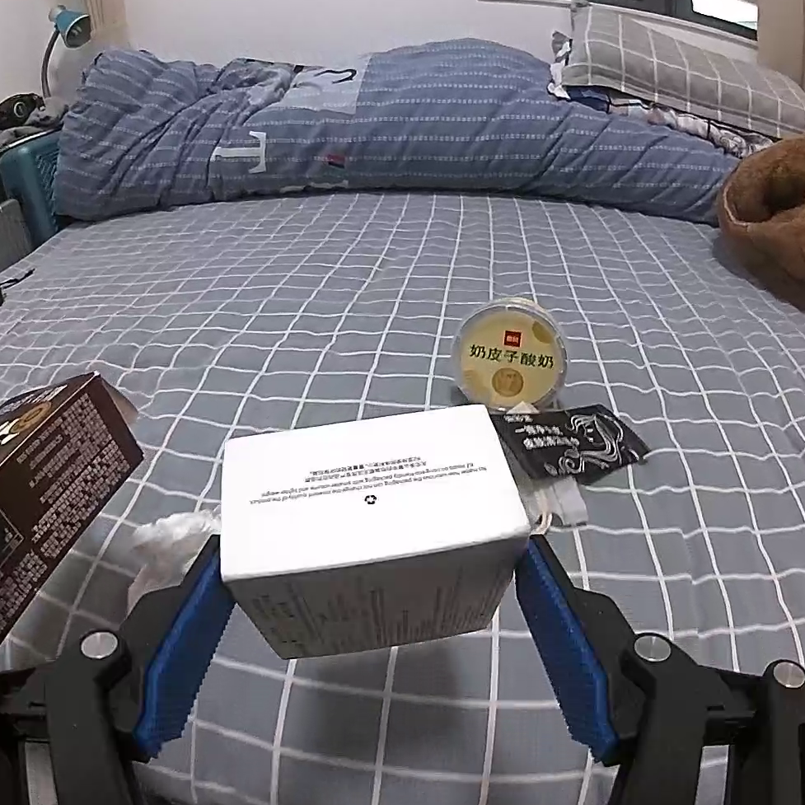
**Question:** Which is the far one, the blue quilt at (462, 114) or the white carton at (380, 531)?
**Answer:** blue quilt

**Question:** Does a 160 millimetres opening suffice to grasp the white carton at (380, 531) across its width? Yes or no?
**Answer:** Yes

